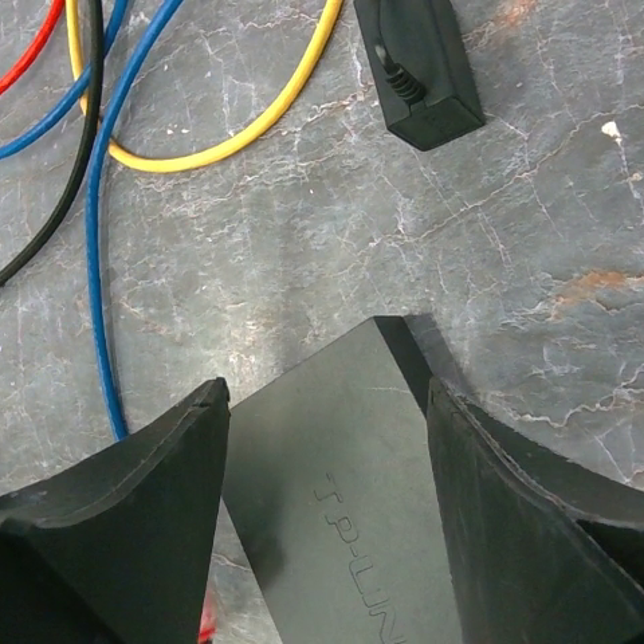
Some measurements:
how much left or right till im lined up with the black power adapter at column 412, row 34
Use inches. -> right: 1 in
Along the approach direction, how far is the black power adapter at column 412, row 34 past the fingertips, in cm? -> 11 cm
